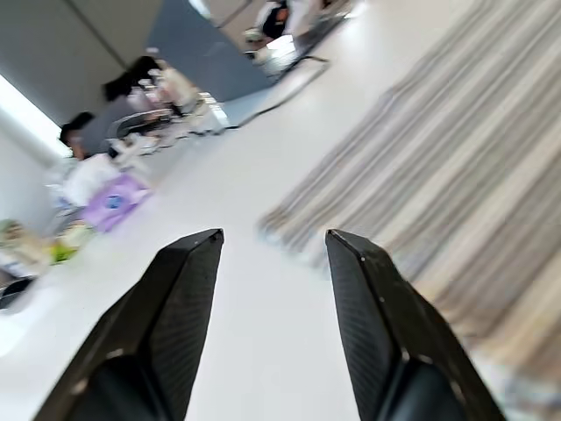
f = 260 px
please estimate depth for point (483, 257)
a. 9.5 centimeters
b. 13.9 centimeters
b. 13.9 centimeters
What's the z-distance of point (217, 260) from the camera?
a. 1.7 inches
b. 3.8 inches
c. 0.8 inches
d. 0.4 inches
b. 3.8 inches
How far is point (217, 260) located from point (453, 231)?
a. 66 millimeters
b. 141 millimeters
b. 141 millimeters
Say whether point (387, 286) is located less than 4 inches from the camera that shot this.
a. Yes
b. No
a. Yes
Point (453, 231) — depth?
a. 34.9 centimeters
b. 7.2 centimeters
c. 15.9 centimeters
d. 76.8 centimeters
c. 15.9 centimeters
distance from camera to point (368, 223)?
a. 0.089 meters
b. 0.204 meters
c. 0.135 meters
b. 0.204 meters
